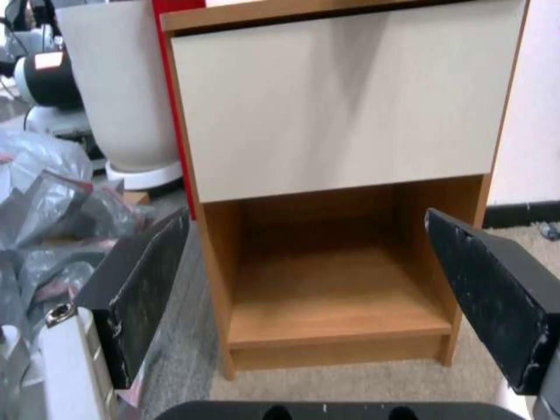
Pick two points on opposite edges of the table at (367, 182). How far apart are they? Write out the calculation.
Physical span ≈ 37.9 cm
Endpoints: (191, 192), (492, 175)
Apparent span = √((492 − 191)² + (192 − 175)²) = 301 px
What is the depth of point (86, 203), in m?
0.701
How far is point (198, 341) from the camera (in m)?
0.570
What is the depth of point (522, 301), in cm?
7.3
